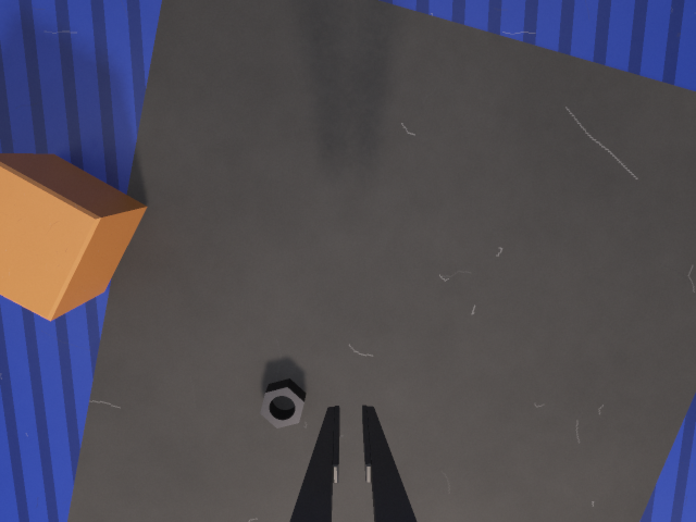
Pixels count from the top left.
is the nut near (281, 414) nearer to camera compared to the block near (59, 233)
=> No.
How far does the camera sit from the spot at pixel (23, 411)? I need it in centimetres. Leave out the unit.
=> 26.1
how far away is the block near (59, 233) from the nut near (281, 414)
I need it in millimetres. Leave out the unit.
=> 129
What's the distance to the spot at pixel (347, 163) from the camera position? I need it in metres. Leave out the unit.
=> 0.235
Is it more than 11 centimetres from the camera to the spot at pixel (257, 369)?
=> Yes.
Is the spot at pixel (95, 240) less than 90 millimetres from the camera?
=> No.
